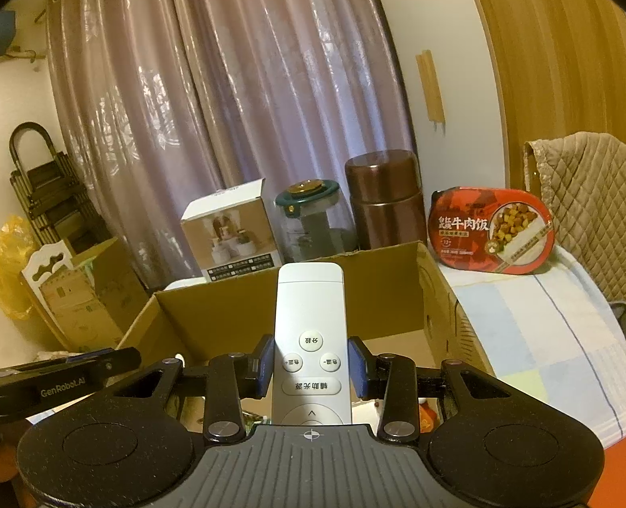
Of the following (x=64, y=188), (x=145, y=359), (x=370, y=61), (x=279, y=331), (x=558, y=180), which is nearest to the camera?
(x=279, y=331)

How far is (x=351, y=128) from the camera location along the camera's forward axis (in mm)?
1182

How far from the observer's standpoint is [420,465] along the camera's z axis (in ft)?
0.143

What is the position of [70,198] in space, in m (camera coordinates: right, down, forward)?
(-1.487, -0.369, 1.372)

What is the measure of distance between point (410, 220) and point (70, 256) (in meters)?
1.516

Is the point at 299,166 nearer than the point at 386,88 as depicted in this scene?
No

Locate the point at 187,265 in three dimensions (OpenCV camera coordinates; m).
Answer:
(-0.734, 0.062, 1.645)

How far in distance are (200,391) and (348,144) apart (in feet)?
4.128

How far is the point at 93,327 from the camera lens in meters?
0.923

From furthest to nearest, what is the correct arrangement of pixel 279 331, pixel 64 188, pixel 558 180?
pixel 64 188, pixel 558 180, pixel 279 331

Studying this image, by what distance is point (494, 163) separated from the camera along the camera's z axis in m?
0.503

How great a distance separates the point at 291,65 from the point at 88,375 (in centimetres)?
130.2

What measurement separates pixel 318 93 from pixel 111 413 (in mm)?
1307

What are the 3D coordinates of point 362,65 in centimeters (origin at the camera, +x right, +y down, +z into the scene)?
(21.1, -80.8, 108.4)

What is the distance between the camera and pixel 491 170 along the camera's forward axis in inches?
20.68

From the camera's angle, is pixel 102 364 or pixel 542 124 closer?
pixel 102 364

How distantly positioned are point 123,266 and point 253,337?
0.961 metres

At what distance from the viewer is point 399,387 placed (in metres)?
0.073

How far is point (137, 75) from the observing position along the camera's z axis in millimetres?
1113

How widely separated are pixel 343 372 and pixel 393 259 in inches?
8.12

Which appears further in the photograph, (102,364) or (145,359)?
(145,359)

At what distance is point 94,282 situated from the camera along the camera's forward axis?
0.856 meters

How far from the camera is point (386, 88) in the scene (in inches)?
43.44
